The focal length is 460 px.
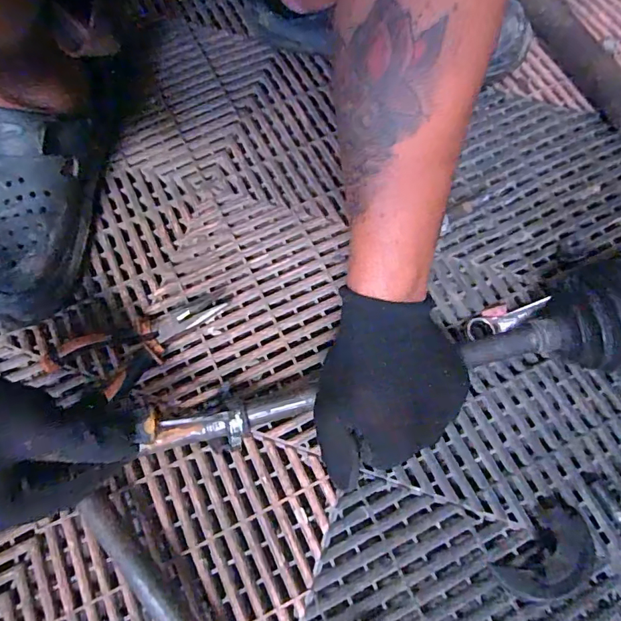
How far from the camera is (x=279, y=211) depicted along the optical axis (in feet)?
1.43

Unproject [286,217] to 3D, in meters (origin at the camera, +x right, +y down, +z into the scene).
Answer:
(-0.022, -0.087, 0.431)

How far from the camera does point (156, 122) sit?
48.1 centimetres

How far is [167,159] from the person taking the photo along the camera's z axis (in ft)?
1.52

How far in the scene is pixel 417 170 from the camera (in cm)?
25.7

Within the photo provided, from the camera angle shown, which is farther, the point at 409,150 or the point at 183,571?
the point at 183,571

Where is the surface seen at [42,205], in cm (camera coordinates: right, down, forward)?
(-21.6, -8.5, 37.1)

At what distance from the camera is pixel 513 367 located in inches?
14.89

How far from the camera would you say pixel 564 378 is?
1.234 feet

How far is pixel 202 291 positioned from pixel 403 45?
258 millimetres

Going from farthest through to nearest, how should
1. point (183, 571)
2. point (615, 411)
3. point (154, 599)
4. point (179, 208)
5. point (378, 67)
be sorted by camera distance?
point (179, 208), point (615, 411), point (183, 571), point (154, 599), point (378, 67)

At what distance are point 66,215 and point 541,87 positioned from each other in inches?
18.77

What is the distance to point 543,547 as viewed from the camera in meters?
0.33

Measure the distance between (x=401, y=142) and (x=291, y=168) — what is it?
21.9cm

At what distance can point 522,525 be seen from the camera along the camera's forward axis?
1.105ft

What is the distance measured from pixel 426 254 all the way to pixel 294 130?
0.830ft

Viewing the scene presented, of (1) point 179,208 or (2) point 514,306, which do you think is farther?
(1) point 179,208

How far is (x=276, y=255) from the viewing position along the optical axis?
421mm

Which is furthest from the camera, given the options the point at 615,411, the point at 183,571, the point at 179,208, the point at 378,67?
the point at 179,208

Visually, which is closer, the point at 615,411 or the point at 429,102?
the point at 429,102

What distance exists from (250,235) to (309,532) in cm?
25.5

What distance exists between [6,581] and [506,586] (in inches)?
13.93

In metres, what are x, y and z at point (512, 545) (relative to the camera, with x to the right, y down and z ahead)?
(0.147, 0.171, 0.334)
